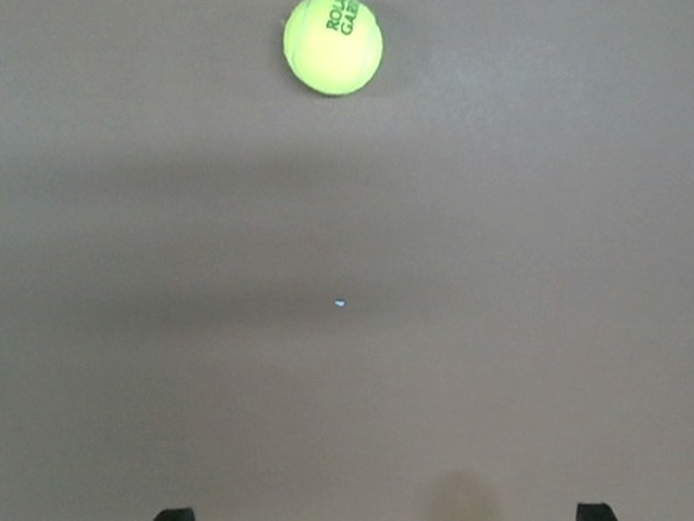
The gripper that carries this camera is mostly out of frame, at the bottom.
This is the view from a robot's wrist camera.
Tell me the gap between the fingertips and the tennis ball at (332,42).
The tennis ball at (332,42) is 34.8cm away.
